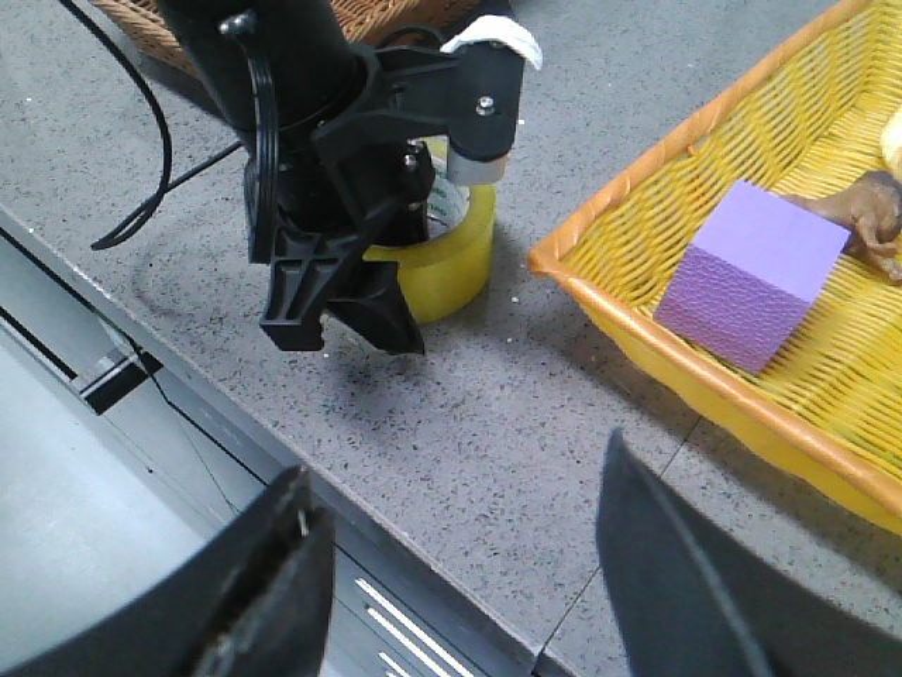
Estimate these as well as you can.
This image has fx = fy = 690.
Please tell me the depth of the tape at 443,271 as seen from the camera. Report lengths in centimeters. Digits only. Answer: 36.6
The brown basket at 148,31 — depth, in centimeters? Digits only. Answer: 46.4
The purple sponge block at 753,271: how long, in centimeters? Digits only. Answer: 8.1
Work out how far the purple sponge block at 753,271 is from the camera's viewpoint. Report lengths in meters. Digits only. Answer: 0.317
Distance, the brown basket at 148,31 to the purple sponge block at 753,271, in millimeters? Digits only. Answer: 405
